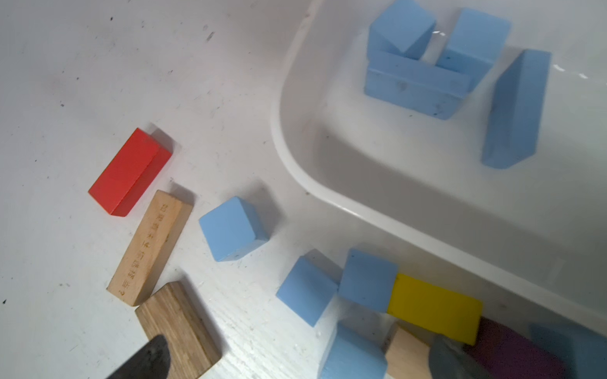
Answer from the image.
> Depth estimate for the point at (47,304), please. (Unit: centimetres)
Roughly 19.9 cm from the viewpoint.
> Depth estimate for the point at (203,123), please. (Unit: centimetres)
Roughly 21.5 cm from the viewpoint.
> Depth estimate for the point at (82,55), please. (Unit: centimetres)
Roughly 24.8 cm from the viewpoint.
